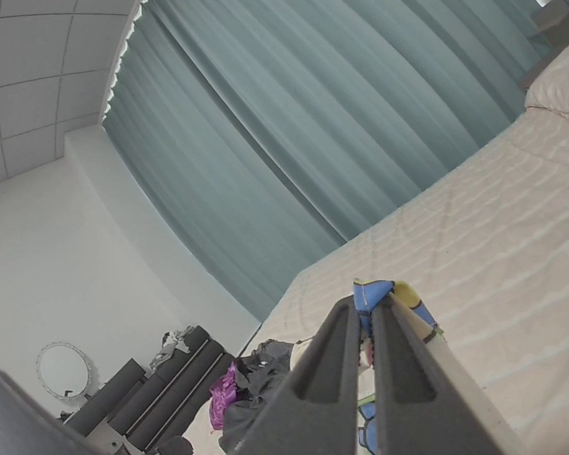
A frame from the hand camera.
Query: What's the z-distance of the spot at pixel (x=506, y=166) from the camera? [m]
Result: 0.581 meters
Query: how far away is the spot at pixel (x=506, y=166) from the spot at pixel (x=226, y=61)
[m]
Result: 1.696 meters
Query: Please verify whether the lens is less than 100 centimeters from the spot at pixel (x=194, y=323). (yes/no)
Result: no
